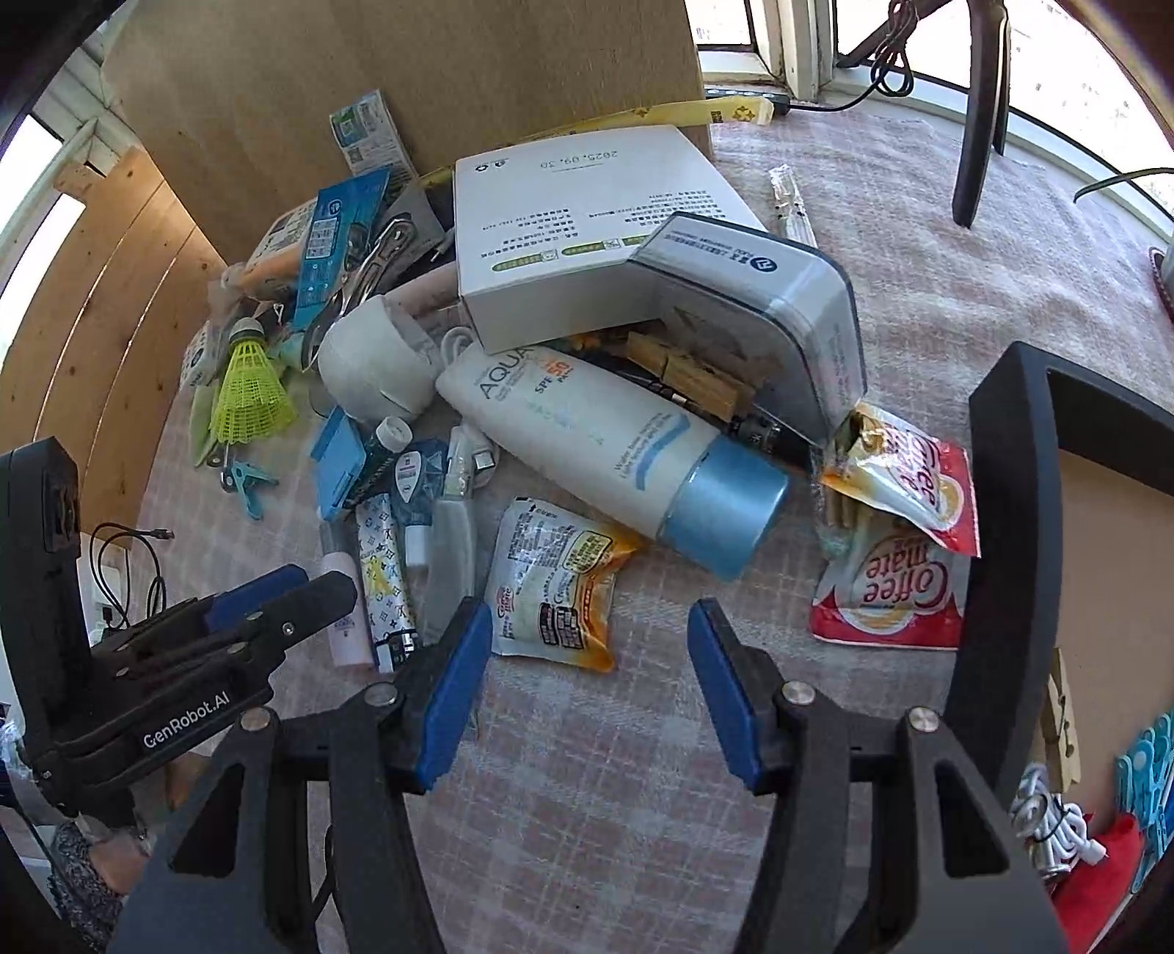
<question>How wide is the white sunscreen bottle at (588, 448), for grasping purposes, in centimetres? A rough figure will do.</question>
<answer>4 centimetres.</answer>
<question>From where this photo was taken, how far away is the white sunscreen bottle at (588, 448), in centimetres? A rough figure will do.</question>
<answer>14 centimetres.</answer>
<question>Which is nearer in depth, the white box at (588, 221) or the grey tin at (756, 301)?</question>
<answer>The grey tin.</answer>
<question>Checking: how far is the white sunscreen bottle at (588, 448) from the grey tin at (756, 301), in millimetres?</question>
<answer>72 millimetres.</answer>
